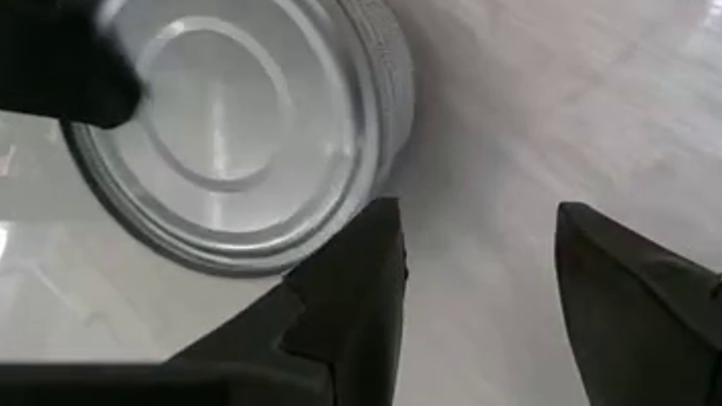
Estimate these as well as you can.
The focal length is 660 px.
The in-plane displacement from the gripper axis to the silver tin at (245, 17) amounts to 0.051 m to the left and 0.024 m up.
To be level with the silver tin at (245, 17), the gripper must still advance 0.054 m.
